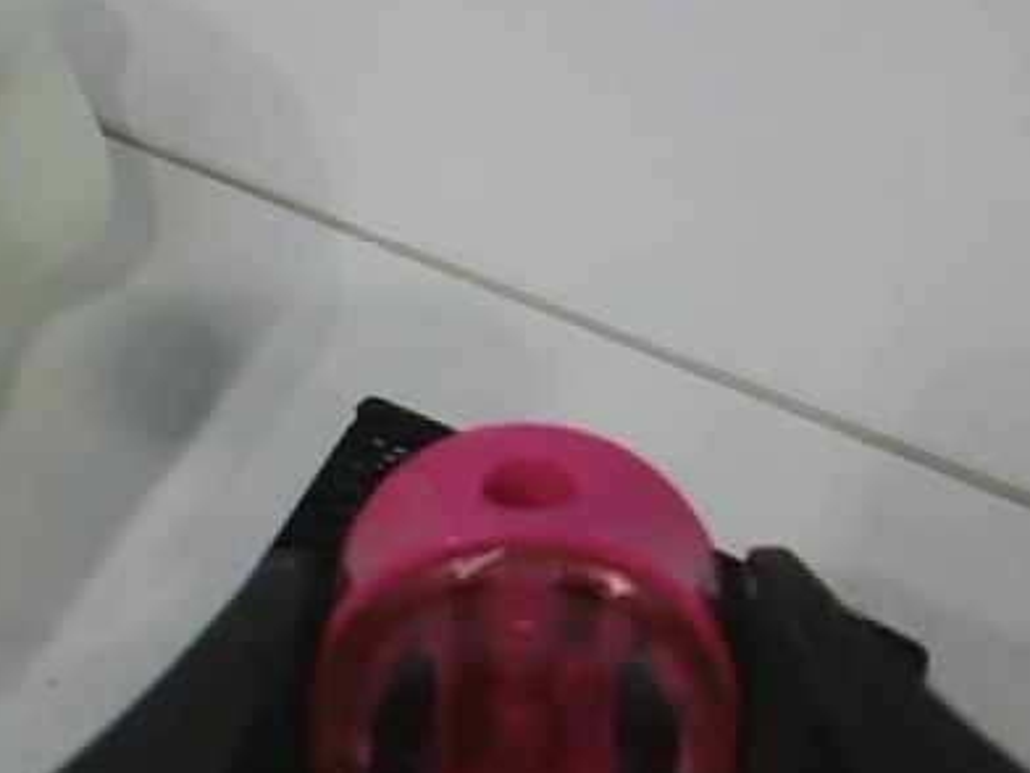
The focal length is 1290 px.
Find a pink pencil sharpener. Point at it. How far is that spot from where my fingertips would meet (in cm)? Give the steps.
Where the fingertips would meet: at (518, 588), depth ≈ 12.1 cm
Pink pencil sharpener: at (526, 658), depth ≈ 9.8 cm
Forward = object depth - fingertip depth = 9.8 - 12.1 = -2.3 cm
Right of the fingertips ≈ 0.1 cm
Down from the fingertips ≈ 0.0 cm
Straight-line distance = √(forward² + right² + down²) = √((-2.3)² + 0.1² + 0.0²) = 2.3 cm
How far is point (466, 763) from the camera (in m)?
0.100
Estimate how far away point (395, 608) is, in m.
0.098
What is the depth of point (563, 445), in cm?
10.8
